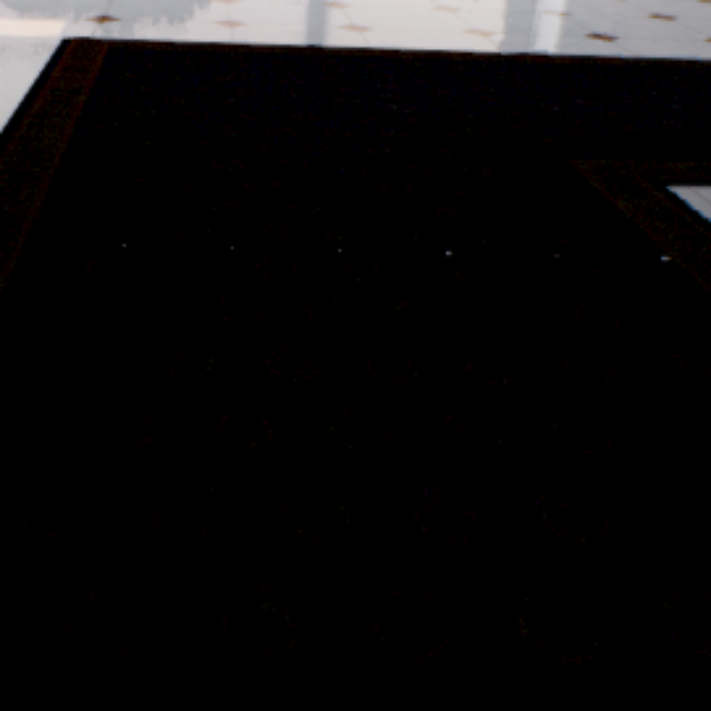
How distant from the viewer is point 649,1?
6.53 metres

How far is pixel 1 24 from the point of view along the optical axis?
4.27 m

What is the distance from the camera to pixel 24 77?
3.46m

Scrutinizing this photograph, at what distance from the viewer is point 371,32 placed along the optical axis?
482 centimetres

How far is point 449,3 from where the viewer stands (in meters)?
5.84

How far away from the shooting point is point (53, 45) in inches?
156
